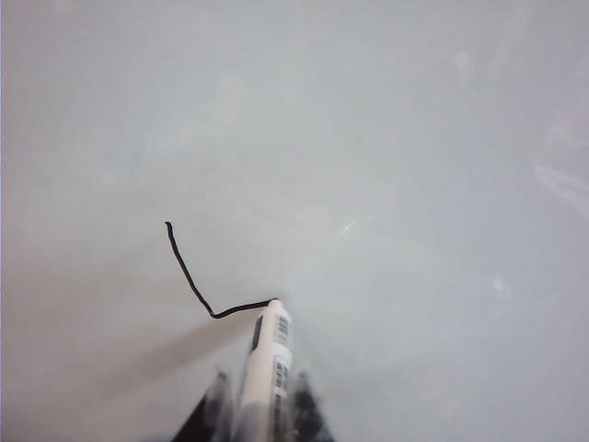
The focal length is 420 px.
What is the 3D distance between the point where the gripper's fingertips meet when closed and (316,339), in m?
0.097

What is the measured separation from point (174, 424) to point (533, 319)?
0.176 metres

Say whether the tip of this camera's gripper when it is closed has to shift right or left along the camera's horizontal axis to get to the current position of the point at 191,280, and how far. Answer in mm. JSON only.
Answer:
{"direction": "left", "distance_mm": 42}

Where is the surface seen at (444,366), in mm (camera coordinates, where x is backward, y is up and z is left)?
(-179, -62, -62)

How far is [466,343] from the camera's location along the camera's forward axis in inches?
6.81

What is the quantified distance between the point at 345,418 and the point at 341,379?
0.067 feet

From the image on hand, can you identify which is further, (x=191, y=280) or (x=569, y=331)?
(x=191, y=280)

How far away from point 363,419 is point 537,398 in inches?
2.94

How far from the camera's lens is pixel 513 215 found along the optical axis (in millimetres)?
158

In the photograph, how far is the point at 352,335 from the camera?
0.185m

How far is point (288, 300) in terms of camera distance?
18.9 cm

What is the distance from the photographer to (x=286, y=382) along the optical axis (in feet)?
0.343

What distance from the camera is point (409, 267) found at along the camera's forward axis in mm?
169

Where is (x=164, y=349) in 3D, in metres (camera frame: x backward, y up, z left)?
(-0.207, -0.064, 0.067)

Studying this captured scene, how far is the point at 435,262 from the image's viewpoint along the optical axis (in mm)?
166

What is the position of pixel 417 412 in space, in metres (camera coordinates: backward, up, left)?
(-0.189, -0.087, -0.053)

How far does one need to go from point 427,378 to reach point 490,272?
0.183 ft

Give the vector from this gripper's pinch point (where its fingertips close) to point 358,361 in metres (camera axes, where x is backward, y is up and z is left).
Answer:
(-0.093, -0.027, -0.035)

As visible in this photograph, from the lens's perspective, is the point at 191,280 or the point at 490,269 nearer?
the point at 490,269

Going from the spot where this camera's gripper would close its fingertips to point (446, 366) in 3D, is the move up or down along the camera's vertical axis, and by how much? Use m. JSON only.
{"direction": "down", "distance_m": 0.025}

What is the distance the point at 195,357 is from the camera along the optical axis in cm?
20.5

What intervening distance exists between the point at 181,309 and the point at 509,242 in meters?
0.146

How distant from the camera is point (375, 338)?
0.183m
